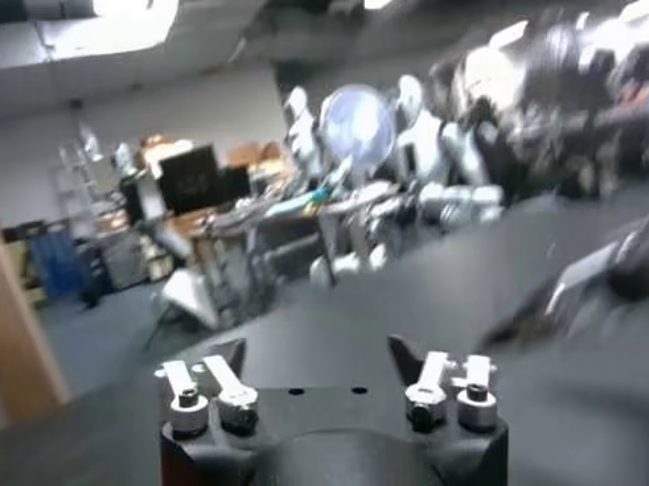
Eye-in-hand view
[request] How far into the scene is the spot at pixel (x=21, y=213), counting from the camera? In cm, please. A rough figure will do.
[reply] 615 centimetres
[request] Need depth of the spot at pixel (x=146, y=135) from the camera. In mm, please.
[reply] 6352 millimetres
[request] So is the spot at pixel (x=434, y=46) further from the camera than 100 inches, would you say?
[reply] Yes
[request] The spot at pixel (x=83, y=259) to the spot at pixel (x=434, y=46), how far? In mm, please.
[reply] 6034 millimetres
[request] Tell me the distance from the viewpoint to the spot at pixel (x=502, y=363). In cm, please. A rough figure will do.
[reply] 41 centimetres
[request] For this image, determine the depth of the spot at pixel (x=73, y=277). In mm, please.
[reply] 6409 millimetres
